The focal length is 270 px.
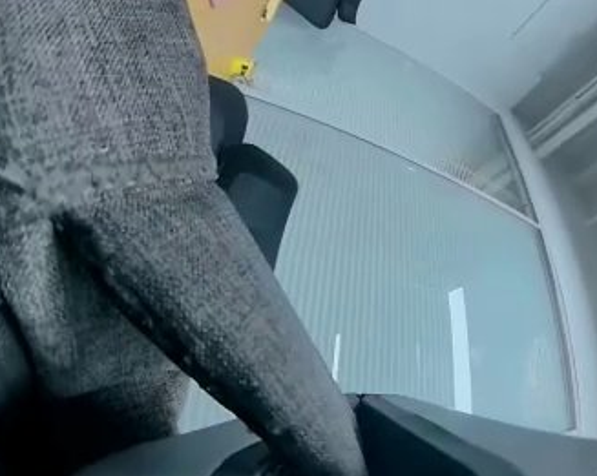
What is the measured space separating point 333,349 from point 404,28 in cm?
185.5

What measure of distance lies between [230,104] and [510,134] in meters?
1.97

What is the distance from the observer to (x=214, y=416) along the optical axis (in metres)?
0.51

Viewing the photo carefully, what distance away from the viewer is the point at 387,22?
1408 millimetres

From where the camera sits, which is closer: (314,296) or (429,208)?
(314,296)

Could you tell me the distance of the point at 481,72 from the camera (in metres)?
1.53

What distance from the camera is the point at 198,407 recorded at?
1.684 ft

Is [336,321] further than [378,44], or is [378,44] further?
[378,44]

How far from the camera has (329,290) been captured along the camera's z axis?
2.309ft

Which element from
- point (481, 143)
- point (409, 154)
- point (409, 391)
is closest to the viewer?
point (409, 391)

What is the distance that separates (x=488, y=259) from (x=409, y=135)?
24.72 inches

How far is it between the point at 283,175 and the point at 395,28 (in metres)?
1.64

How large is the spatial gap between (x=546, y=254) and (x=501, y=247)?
0.40m

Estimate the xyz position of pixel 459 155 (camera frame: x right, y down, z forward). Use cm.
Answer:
(75.9, -41.6, 116.4)

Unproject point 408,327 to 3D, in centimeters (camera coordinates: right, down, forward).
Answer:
(30.6, 25.6, 71.2)

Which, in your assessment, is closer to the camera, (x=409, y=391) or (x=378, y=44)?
(x=409, y=391)

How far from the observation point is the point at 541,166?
149.6cm

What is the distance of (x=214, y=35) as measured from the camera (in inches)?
19.48

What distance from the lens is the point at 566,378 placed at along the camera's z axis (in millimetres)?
770

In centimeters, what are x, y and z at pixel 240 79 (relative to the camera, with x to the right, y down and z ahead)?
(-17.3, -43.8, 72.6)

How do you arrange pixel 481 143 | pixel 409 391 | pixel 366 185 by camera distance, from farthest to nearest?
pixel 481 143 > pixel 366 185 > pixel 409 391

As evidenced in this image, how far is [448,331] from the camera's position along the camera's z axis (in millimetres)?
738

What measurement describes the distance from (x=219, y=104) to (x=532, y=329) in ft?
4.24
